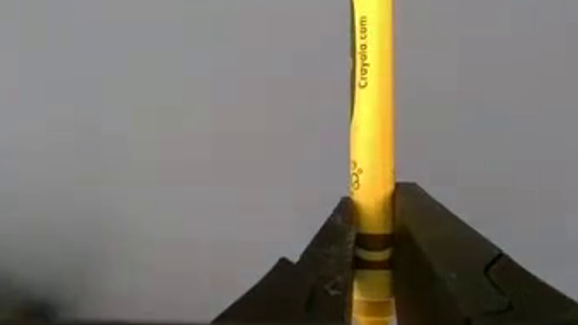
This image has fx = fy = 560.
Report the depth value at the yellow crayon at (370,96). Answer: Around 0.098 m.
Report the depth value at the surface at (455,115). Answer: Around 0.233 m.
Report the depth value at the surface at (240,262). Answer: Around 0.256 m.
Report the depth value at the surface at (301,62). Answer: Around 0.247 m.
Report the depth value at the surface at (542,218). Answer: Around 0.226 m.
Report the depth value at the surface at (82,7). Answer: Around 0.271 m.
